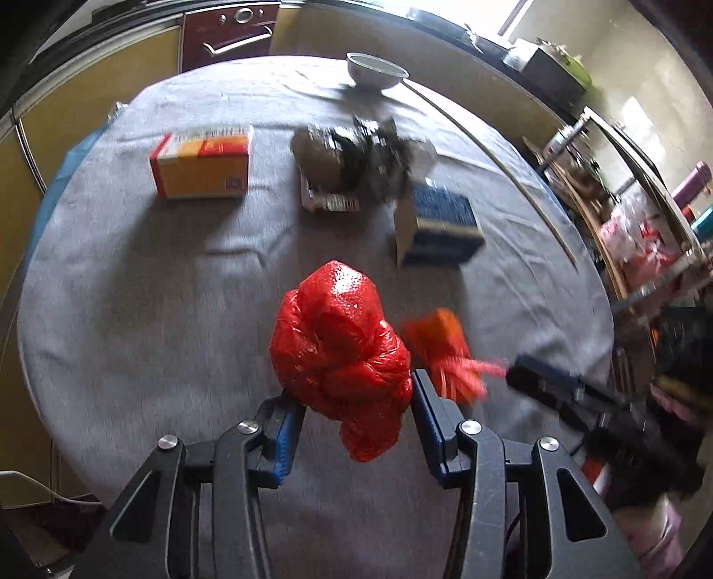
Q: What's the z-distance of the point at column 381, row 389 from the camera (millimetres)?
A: 91 mm
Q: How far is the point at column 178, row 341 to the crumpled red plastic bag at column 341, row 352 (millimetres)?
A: 121 mm
